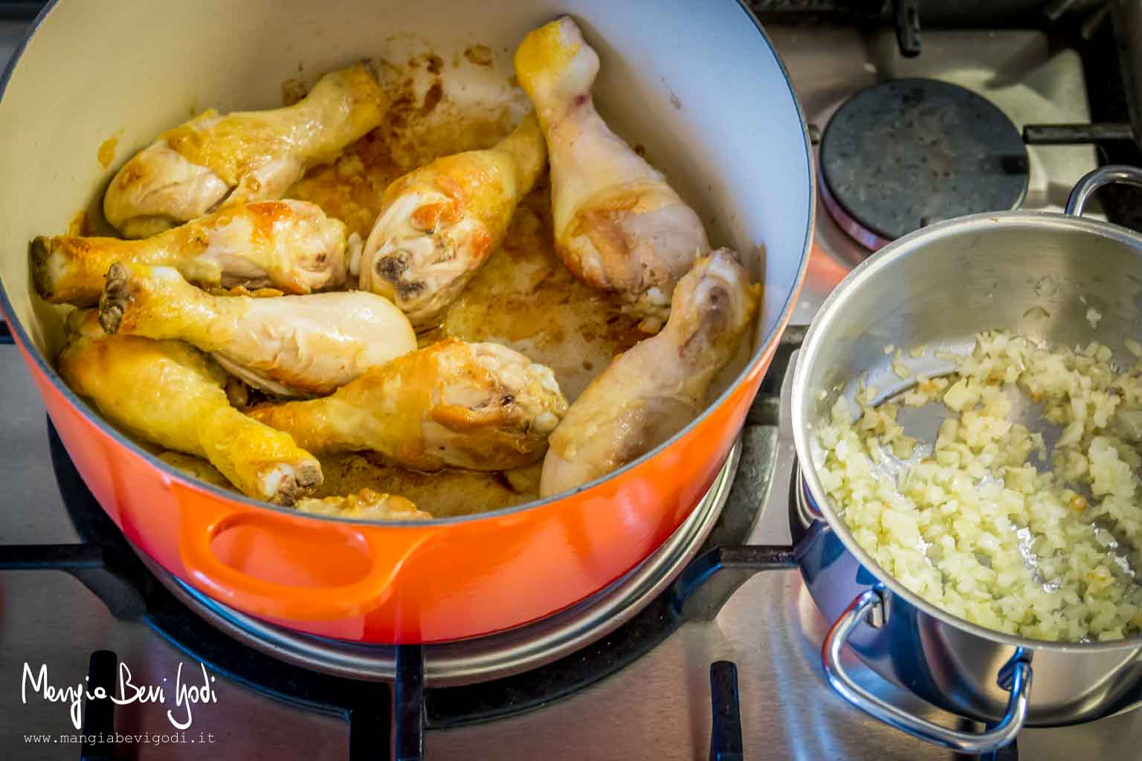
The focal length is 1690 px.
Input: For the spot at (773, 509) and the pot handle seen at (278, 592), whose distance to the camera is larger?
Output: The spot at (773, 509).
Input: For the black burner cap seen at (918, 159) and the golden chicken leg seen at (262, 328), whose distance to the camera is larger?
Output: The black burner cap.
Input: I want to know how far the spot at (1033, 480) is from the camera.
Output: 0.688m.
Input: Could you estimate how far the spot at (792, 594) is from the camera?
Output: 0.669m.
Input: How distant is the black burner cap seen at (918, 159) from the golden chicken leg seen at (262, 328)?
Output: 0.306m.
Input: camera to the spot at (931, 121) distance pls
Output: 0.766m.
